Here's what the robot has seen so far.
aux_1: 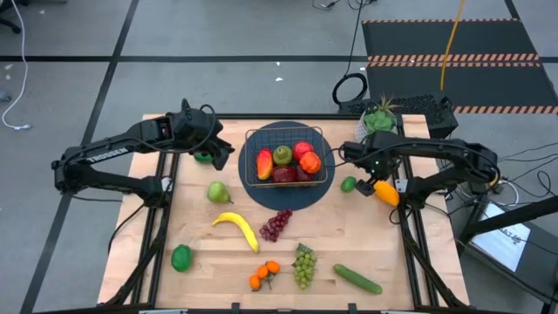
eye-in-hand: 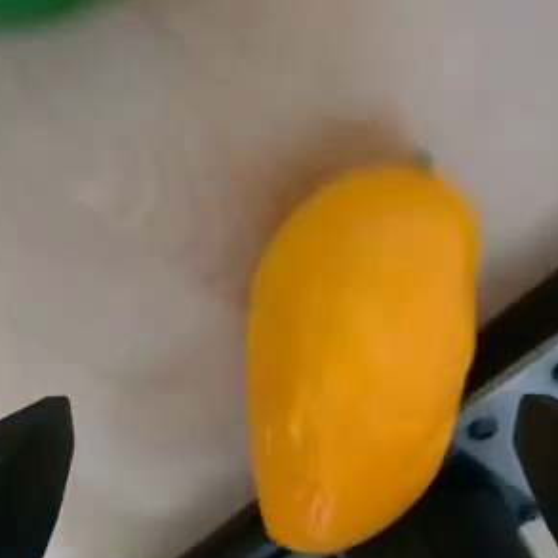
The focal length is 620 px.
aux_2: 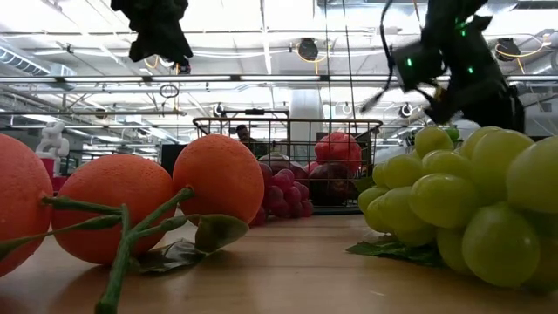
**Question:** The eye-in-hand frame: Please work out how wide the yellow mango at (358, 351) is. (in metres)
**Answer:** Approx. 0.058 metres.

